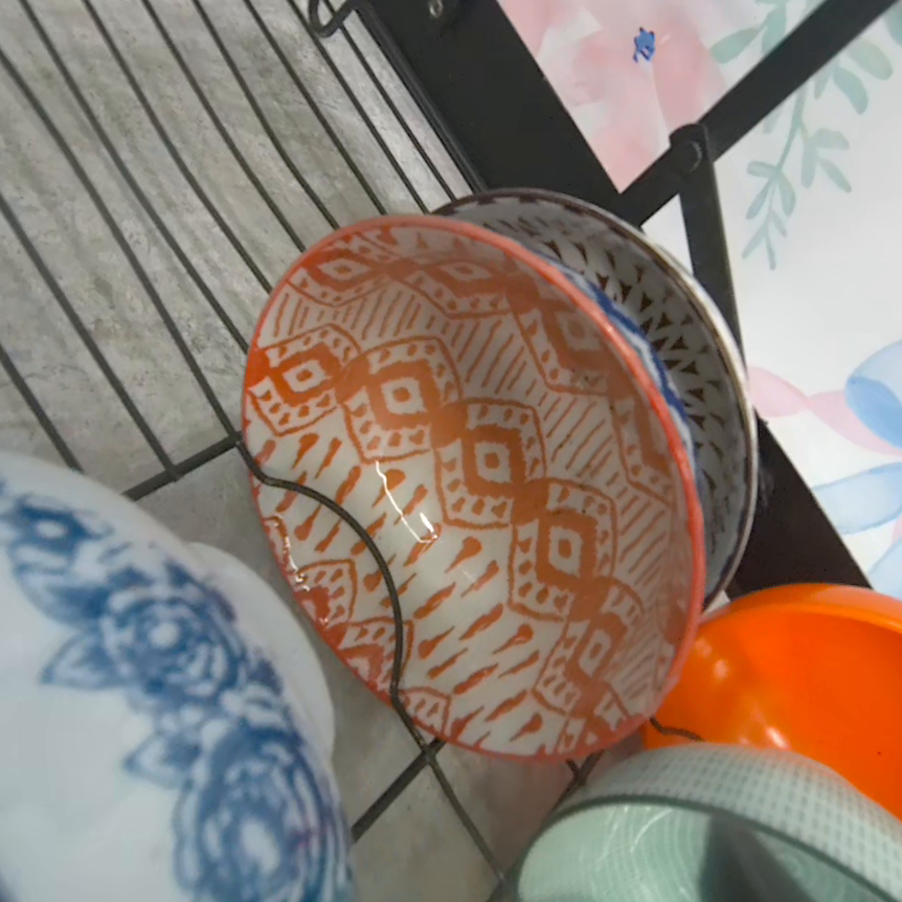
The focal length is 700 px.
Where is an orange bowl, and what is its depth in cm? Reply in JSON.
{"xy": [828, 674], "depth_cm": 20.1}
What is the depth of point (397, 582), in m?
0.190
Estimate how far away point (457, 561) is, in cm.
18.8
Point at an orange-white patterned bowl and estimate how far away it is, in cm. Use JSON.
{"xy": [451, 399], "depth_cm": 18.1}
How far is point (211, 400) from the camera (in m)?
0.203
